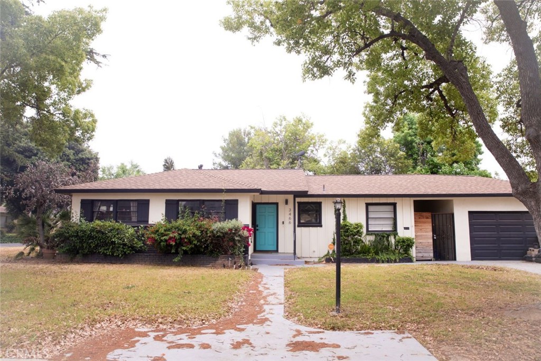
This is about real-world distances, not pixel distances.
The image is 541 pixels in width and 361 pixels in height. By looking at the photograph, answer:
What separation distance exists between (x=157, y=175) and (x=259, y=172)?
16.9 feet

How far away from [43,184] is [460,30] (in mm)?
25901

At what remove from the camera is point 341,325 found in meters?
6.24

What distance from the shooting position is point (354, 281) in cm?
1009

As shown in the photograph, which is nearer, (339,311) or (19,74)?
(339,311)

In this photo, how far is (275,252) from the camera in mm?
15625

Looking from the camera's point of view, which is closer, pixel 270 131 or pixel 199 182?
pixel 199 182

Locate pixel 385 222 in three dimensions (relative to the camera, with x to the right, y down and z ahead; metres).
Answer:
(4.88, 1.77, 15.93)

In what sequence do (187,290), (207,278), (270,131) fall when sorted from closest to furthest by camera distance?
(187,290)
(207,278)
(270,131)

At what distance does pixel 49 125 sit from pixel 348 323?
12567 mm

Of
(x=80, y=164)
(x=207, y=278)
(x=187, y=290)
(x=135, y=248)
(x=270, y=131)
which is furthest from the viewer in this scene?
(x=270, y=131)

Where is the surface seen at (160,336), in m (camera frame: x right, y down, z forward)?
(-1.67, 2.38, 5.72)

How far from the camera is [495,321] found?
20.9 feet

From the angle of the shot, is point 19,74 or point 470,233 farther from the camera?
point 470,233

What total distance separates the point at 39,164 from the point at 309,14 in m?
24.1

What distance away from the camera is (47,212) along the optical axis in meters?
24.5

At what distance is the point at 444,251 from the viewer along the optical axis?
16.4 meters

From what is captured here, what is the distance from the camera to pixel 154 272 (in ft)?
37.2

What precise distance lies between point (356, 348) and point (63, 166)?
27932mm

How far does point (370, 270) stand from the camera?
1223 cm

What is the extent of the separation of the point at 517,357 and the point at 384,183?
42.4 feet

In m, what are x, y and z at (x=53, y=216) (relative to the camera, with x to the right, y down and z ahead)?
(-9.91, 1.64, 17.16)

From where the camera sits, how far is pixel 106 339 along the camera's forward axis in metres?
5.59
